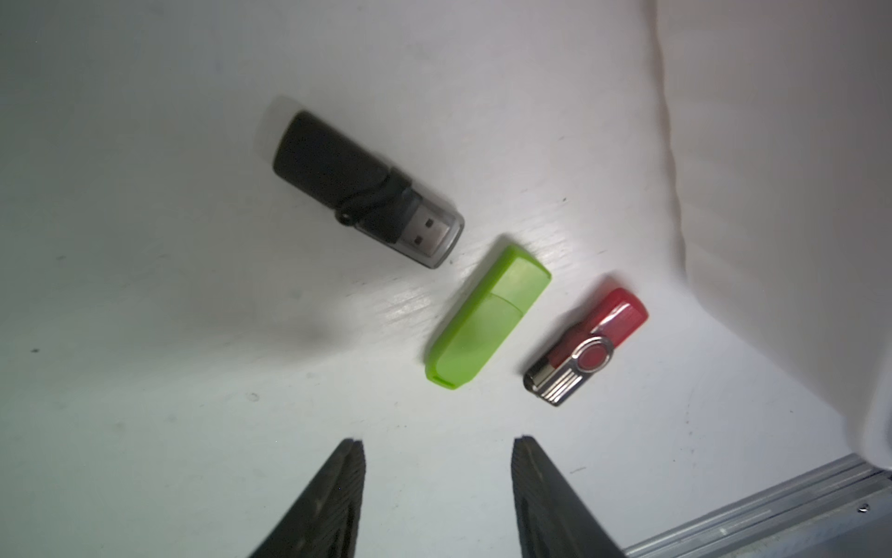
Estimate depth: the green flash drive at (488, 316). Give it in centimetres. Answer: 11.1
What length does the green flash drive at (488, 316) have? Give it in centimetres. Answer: 5.9
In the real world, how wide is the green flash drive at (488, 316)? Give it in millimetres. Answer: 21
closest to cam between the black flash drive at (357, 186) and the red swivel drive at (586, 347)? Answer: black flash drive
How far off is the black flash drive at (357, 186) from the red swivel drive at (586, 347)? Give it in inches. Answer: 4.0
